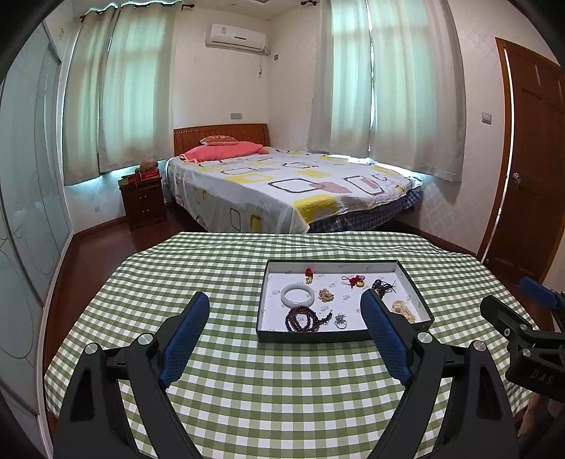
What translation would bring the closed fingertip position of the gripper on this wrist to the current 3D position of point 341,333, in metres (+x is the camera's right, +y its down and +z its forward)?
(0.091, 0.123, 0.187)

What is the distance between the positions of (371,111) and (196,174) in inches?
64.68

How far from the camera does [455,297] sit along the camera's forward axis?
0.403m

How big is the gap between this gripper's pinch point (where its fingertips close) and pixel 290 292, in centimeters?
33.2

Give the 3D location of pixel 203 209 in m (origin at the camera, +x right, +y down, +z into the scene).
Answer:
(-0.553, -0.178, 1.386)

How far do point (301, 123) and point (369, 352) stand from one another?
8.552ft

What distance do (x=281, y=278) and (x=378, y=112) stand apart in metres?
1.828

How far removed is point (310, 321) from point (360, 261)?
0.213 meters

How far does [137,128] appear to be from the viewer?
1713mm

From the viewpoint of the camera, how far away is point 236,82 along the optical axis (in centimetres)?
232.4

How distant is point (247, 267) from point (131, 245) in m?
1.636

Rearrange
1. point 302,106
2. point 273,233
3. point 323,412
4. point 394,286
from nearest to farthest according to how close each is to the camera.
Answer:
point 323,412 → point 394,286 → point 273,233 → point 302,106

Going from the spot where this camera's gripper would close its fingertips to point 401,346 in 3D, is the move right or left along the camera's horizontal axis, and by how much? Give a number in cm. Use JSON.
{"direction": "right", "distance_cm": 4.6}

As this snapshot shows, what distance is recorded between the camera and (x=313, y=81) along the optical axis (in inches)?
80.10

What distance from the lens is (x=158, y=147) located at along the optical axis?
1937 millimetres

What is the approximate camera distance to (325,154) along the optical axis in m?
2.196

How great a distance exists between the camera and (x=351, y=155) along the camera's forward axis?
1.927 m

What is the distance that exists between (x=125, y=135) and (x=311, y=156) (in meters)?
2.036

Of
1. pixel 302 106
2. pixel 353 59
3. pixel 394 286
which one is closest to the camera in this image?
pixel 394 286

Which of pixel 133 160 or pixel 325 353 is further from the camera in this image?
pixel 133 160

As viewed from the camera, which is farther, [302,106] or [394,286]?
[302,106]

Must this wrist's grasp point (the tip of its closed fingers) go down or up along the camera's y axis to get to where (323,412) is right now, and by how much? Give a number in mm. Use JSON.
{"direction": "down", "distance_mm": 207}

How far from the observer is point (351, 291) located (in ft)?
1.479

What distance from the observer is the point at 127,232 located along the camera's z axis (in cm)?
178.3

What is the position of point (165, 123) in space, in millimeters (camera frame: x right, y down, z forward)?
(-1313, -1230, 1862)

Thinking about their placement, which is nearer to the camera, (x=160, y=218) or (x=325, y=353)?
(x=325, y=353)

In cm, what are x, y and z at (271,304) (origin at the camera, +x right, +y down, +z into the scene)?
(-2.9, 13.6, 41.9)
